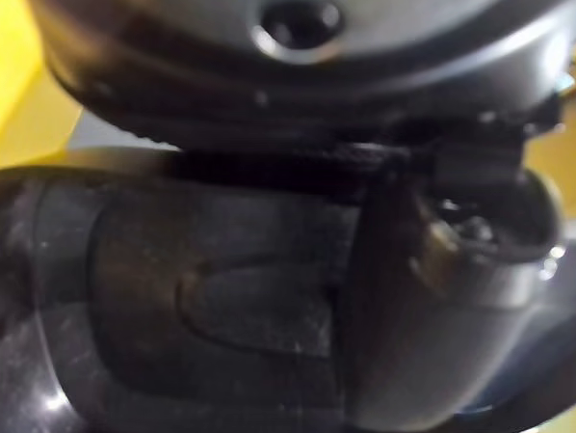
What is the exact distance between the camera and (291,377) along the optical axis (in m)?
0.109

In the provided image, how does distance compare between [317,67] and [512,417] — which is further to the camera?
[512,417]

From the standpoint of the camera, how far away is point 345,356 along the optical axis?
7.2 centimetres

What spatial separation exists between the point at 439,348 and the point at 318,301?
0.047 metres

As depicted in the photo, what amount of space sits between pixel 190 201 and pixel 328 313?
58 mm

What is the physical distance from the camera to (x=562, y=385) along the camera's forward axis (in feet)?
0.415

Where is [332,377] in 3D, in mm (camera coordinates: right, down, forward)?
(16, 59, 103)

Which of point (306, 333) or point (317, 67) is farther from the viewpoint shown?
point (306, 333)

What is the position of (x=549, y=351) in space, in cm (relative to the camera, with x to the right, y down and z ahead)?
(11.9, 6.1, 12.2)

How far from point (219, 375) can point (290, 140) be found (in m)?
0.099

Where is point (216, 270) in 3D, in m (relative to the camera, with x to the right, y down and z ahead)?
(-0.024, 0.018, 0.097)

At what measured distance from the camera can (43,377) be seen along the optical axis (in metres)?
0.116

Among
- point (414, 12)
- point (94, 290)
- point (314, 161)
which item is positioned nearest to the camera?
point (414, 12)

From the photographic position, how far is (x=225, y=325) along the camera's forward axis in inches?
4.08

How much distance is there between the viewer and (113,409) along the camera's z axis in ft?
0.401

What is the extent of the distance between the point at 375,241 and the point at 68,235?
0.323ft

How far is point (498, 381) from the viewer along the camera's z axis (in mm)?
131

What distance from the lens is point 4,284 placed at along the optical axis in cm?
10.1

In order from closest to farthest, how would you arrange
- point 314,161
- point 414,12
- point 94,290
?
point 414,12, point 314,161, point 94,290

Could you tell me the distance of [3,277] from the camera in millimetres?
100

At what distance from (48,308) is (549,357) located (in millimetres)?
212

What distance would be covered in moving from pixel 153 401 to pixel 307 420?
64mm
